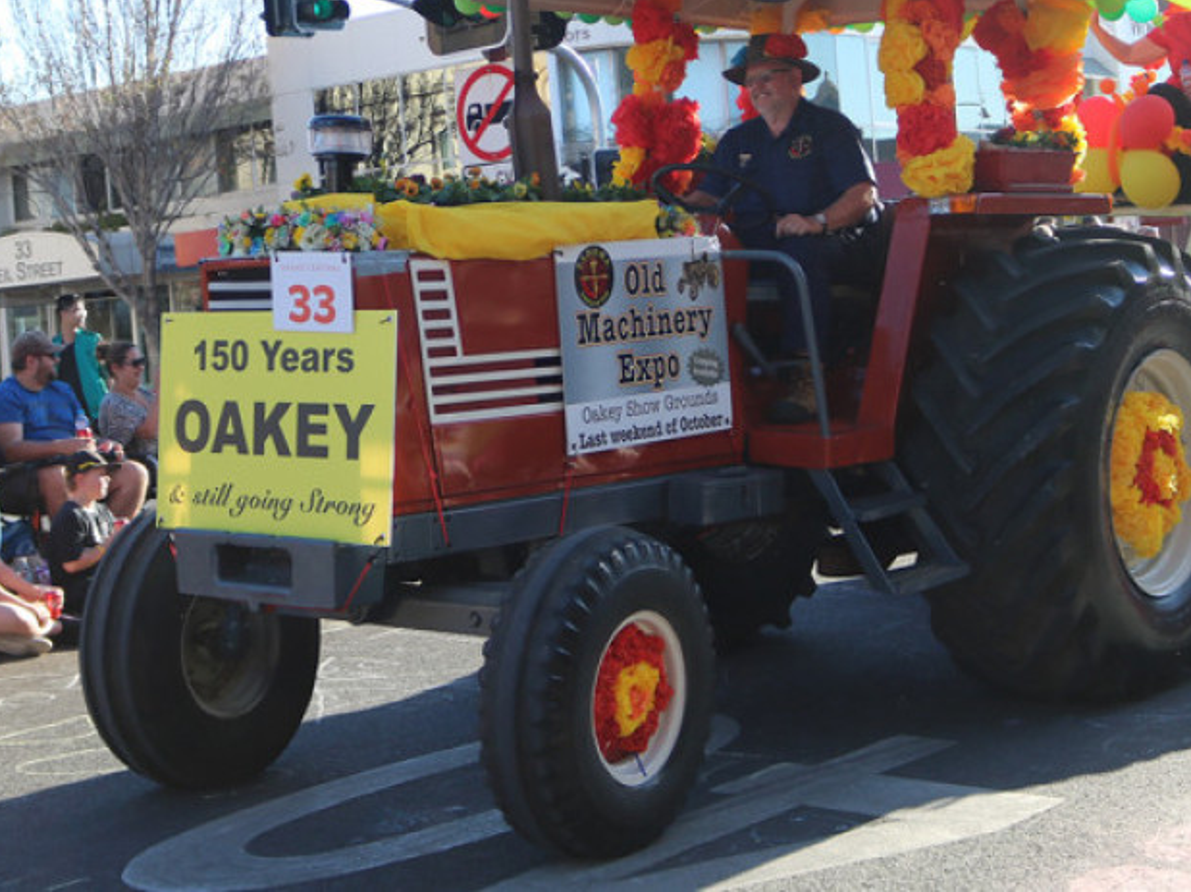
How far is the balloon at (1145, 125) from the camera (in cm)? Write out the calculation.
Edges: (1116, 122), (1175, 121)
Actual span ≈ 26.7 cm
Span in pixels = sqrt((1175 - 1116)^2 + (122 - 121)^2) = 59 px
Focal length ≈ 1800 px
Depth = focal length * actual span / span in pixels = 1800 * 26.7 / 59 = 814.6 cm
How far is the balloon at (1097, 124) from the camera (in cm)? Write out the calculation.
Edges: (1099, 93), (1099, 149)
Actual span ≈ 26.9 cm
Span in pixels = 149 - 93 = 56 px
Depth = focal length * actual span / span in pixels = 1800 * 26.9 / 56 = 864.6 cm
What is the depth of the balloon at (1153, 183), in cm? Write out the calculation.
Edges: (1118, 179), (1181, 179)
Actual span ≈ 28.2 cm
Span in pixels = 1181 - 1118 = 63 px
Depth = focal length * actual span / span in pixels = 1800 * 28.2 / 63 = 805.7 cm
